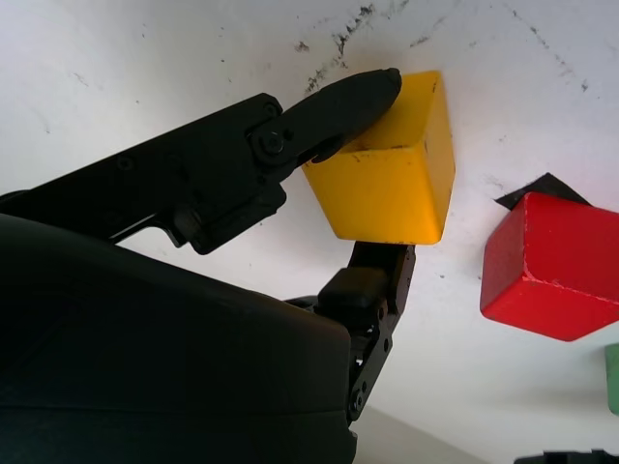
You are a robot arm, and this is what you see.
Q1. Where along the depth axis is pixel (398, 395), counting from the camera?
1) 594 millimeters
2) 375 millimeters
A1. 1

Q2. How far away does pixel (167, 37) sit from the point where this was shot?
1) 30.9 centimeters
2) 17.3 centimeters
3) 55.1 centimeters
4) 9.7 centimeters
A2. 2

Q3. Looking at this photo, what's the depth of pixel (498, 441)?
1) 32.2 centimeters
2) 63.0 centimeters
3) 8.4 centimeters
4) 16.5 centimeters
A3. 2

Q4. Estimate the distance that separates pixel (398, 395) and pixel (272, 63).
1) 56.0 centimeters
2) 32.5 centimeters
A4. 1

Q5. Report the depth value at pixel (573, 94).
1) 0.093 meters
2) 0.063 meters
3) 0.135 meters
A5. 3

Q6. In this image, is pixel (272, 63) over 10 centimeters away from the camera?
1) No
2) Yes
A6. 2

